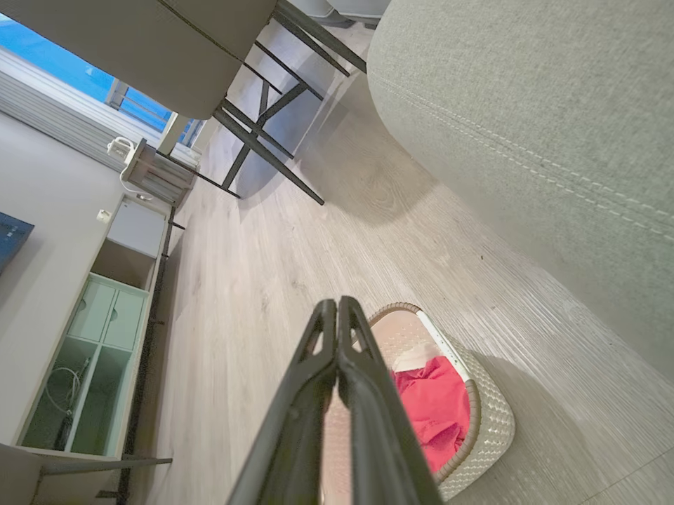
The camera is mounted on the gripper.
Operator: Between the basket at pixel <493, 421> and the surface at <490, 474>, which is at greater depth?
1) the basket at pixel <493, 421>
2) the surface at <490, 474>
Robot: 2
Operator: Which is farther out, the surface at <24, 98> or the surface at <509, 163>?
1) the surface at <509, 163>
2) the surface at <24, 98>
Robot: 2
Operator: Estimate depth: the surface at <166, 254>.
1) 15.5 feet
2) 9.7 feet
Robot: 2
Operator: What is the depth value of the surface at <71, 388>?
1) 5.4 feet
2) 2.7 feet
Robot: 1
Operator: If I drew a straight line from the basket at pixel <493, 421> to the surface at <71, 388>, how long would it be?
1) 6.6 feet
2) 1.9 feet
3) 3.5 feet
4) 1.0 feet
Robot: 1
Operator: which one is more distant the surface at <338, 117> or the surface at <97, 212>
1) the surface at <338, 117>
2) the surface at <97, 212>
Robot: 2
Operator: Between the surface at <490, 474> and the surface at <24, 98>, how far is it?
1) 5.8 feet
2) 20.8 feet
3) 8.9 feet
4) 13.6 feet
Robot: 4
